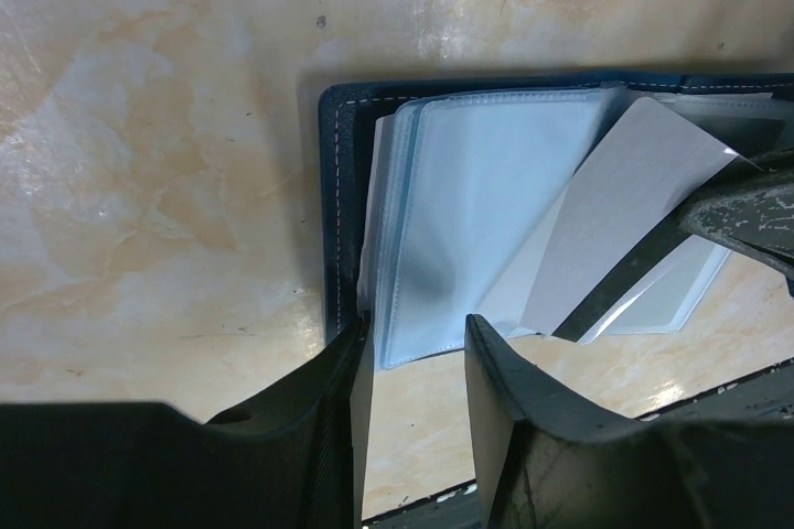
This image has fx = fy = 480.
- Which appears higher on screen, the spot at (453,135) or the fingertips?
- In the shot, the spot at (453,135) appears higher than the fingertips.
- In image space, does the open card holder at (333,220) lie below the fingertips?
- No.
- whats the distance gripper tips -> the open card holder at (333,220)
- That's about 4.4cm.
